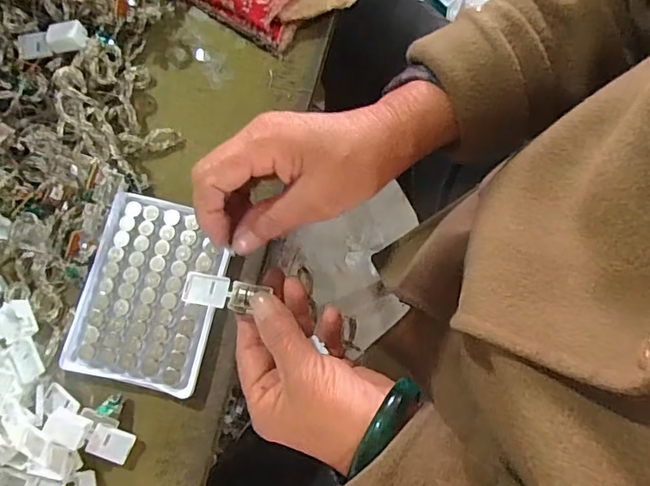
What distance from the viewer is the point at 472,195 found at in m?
0.434

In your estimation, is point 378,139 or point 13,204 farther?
point 13,204

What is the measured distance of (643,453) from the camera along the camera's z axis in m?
0.183

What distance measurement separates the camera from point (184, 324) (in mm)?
341

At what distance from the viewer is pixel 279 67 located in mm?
395

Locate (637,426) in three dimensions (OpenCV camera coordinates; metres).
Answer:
(0.119, 0.070, 0.190)

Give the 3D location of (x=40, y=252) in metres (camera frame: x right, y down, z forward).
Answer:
(-0.205, 0.006, 0.356)

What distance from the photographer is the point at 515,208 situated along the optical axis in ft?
0.859

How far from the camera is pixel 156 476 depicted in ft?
1.092

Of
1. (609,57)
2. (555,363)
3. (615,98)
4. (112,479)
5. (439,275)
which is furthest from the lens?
(439,275)

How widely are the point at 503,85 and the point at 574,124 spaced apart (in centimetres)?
4.5

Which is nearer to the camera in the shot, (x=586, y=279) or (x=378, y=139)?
(x=586, y=279)

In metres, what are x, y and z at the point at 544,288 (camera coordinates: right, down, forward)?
(0.101, 0.021, 0.229)

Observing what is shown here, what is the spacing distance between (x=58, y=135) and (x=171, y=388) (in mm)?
196

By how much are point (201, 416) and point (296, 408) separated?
0.099m

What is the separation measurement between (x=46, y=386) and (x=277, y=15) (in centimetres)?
31.8

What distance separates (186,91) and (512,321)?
302 millimetres

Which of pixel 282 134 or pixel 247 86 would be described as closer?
pixel 282 134

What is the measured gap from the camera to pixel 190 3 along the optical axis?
40.6 cm

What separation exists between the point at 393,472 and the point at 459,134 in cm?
19.0

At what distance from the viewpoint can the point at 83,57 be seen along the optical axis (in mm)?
359

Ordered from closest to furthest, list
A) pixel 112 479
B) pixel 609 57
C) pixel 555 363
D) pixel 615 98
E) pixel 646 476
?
1. pixel 646 476
2. pixel 555 363
3. pixel 615 98
4. pixel 609 57
5. pixel 112 479

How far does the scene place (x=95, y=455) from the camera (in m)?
0.322
